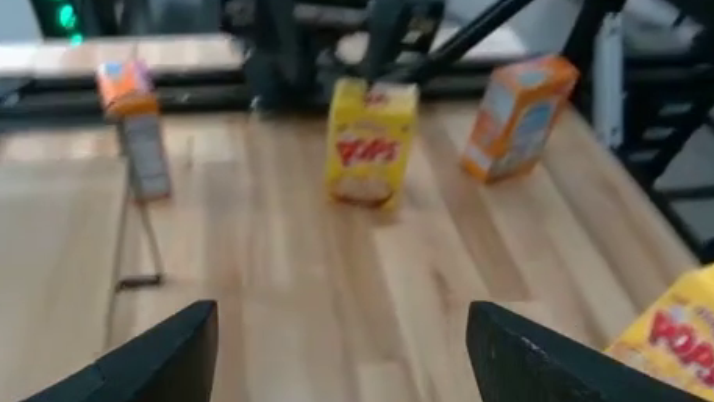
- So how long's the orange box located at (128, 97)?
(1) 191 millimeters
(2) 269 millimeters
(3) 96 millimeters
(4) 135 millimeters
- 4
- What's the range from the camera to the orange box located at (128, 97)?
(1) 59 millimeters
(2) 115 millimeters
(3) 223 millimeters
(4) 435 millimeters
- 4
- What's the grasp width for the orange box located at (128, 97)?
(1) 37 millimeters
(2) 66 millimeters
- 1
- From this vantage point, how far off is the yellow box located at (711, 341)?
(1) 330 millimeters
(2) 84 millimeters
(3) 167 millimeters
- 1
